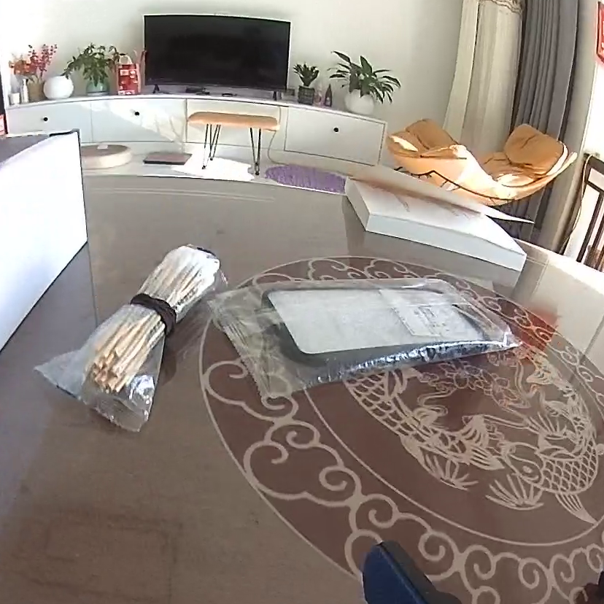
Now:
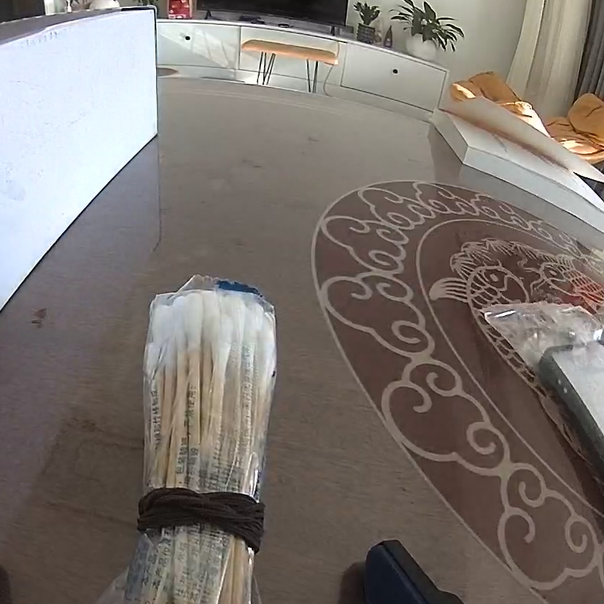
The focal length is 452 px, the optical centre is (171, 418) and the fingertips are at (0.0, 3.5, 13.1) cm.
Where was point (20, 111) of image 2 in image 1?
out of view
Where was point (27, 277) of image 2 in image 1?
out of view
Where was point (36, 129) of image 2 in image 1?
out of view
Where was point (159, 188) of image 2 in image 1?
[84, 294]
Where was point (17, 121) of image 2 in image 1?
out of view
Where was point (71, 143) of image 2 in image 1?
[9, 267]
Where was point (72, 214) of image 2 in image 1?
[15, 322]
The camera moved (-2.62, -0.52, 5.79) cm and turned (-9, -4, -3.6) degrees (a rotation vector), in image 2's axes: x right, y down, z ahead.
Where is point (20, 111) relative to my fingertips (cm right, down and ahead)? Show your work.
Same point in image 1: out of view, so can't triangulate
Depth by eye ≈ 13.8 cm
Right of the camera ≈ -5.8 cm
Down from the camera ≈ -11.8 cm
From the fingertips = (right, down, depth) − fingertips = (-5.8, -11.8, 13.8) − (0.0, 3.5, 13.1) = (-5.8, -15.3, 0.7) cm
If I closed now, would that point be between the fingertips? no
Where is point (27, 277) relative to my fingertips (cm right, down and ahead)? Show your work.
Same point in image 1: out of view, so can't triangulate
Depth by eye ≈ 18.8 cm
Right of the camera ≈ -6.5 cm
Down from the camera ≈ -6.3 cm
From the fingertips = (right, down, depth) − fingertips = (-6.5, -6.3, 18.8) − (0.0, 3.5, 13.1) = (-6.5, -9.8, 5.7) cm
If I closed now, would that point be between the fingertips? no
